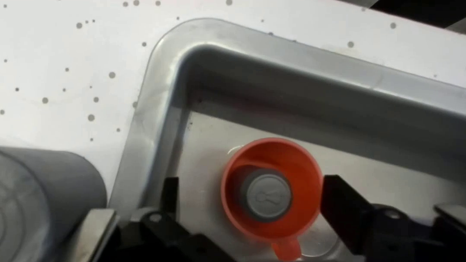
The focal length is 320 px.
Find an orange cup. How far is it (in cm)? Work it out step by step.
Location: (304, 181)
Opposite edges: (252, 237), (293, 142)
Size in pixels = √((293 − 252)² + (237 − 142)²) = 103 px
True size ≈ 5.7 cm
Distance = focal length × true size ÷ size in pixels = 320 × 5.7 ÷ 103 = 17.7 cm
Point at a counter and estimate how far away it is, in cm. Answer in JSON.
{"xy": [53, 78], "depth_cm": 15.1}
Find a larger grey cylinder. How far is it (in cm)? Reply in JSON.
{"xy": [6, 225], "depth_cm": 9.3}
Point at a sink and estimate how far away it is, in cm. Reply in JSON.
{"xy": [355, 71], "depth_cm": 15.1}
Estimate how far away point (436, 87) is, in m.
0.152
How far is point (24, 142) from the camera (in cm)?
15.1
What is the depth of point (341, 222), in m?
0.133
